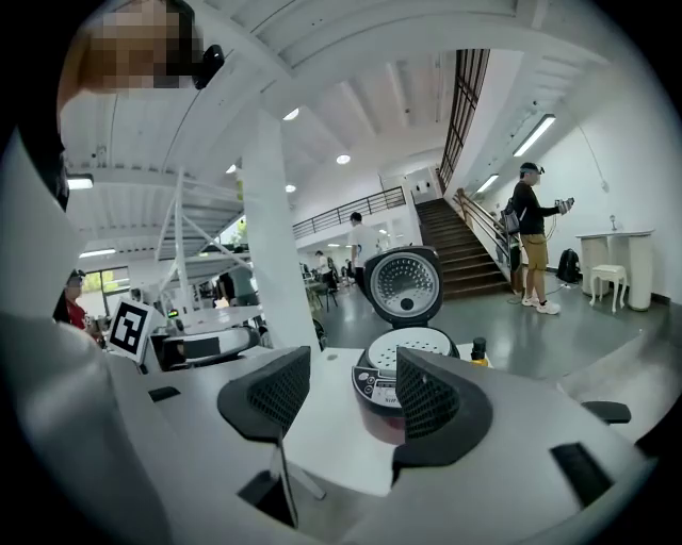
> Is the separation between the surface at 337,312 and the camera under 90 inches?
no
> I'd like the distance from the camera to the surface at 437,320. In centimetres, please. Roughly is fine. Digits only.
192
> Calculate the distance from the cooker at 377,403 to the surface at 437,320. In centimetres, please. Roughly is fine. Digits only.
207
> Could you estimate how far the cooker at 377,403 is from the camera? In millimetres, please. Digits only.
238
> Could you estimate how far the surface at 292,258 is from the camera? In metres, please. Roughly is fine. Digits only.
1.07
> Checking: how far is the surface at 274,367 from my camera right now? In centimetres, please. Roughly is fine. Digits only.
7
